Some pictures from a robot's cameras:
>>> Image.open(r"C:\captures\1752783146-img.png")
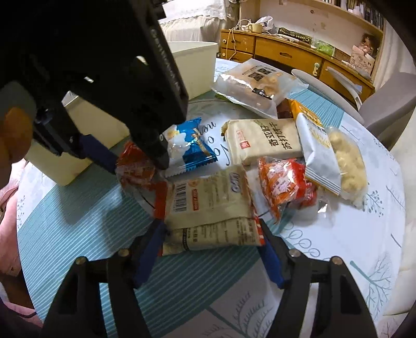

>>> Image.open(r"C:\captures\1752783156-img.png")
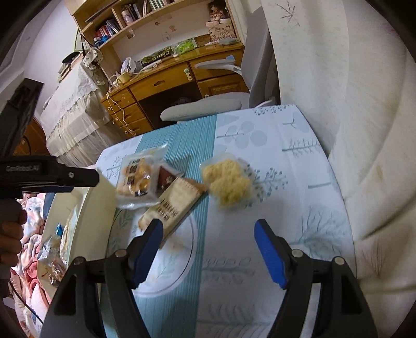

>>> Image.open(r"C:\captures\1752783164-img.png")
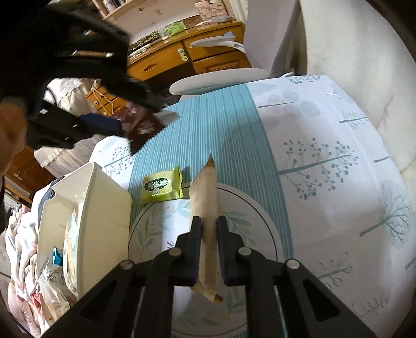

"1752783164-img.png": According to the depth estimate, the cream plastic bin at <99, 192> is 15.9 cm from the camera.
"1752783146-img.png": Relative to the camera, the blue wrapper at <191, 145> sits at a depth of 14.7 cm.
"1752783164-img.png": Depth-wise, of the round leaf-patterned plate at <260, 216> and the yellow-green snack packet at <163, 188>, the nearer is the round leaf-patterned plate.
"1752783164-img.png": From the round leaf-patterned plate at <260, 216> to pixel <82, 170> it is 24.6 cm.
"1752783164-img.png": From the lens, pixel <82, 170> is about 18.0 cm away.
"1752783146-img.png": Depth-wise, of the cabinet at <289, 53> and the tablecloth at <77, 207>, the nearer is the tablecloth.
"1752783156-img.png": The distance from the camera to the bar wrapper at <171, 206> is 25.1 cm.
